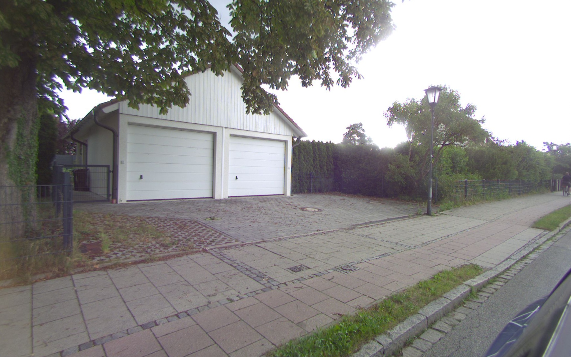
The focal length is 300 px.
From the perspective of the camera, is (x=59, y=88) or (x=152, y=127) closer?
(x=59, y=88)

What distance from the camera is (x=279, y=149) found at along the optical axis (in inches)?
491

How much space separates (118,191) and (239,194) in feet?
13.7

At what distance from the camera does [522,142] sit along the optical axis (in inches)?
780

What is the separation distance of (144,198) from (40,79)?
448 centimetres

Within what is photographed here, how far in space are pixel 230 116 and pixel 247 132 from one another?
91 centimetres

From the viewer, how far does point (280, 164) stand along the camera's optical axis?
41.2 feet

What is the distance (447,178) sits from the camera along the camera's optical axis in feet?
44.6

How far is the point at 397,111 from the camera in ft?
45.5

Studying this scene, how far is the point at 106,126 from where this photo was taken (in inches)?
388

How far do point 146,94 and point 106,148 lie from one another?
547cm

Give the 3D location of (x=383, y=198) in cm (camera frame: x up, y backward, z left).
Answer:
(-105, -1361, -469)

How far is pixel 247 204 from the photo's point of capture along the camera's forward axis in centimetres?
959

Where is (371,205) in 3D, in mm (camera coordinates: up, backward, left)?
(-1107, -11340, -3441)

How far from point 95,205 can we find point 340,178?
12.2m

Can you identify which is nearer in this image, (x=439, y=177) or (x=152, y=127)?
(x=152, y=127)

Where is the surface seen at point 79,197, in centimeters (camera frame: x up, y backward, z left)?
(-71, -952, 652)

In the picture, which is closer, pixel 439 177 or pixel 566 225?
pixel 566 225

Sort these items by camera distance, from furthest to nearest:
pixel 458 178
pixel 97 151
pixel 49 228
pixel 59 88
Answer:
pixel 458 178, pixel 97 151, pixel 59 88, pixel 49 228

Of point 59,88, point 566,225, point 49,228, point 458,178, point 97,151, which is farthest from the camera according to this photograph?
point 458,178

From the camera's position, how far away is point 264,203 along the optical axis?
1000cm

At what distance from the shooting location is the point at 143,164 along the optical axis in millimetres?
8993

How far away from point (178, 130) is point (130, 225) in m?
4.41
